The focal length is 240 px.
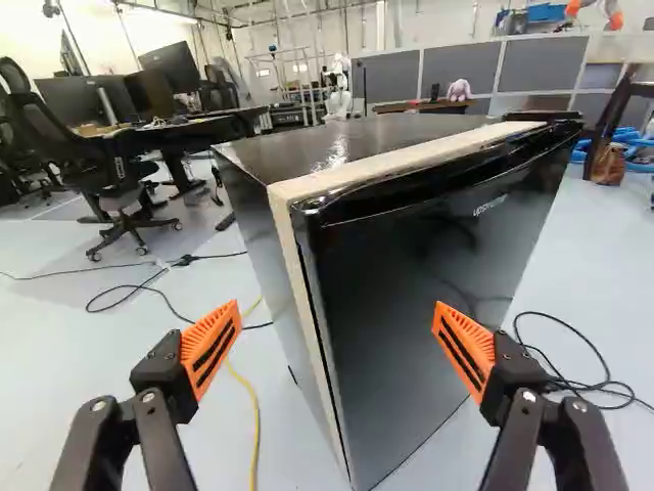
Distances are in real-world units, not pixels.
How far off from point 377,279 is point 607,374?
114.0 cm

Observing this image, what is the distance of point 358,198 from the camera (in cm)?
19.9

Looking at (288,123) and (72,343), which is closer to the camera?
(72,343)

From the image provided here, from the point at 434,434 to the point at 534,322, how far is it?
0.676m

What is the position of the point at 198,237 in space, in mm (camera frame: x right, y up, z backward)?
(-1095, 152, -1906)

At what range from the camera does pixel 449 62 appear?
2777mm

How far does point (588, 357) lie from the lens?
877mm

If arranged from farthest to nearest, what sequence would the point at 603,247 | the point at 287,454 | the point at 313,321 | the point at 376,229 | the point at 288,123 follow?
the point at 288,123, the point at 603,247, the point at 287,454, the point at 313,321, the point at 376,229

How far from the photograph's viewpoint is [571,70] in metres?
2.617

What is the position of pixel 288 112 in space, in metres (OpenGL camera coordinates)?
(-1.077, 3.177, -5.289)

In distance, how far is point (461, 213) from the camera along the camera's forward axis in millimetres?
267

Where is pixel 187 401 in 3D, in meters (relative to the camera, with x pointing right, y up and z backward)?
(-0.073, -0.070, -0.117)

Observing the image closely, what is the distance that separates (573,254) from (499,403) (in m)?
1.815

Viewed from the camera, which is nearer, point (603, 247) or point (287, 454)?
point (287, 454)

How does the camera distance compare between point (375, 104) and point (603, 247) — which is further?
point (375, 104)

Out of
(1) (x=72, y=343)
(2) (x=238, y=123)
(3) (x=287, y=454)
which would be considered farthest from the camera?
(2) (x=238, y=123)

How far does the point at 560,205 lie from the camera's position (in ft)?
6.221

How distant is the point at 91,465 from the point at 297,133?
1.636 feet

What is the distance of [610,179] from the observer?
208.1 centimetres

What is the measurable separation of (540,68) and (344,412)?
405.9 cm

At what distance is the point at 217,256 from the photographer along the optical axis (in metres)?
1.645

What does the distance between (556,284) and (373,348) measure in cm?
138.1

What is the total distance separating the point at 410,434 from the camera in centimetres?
56.4
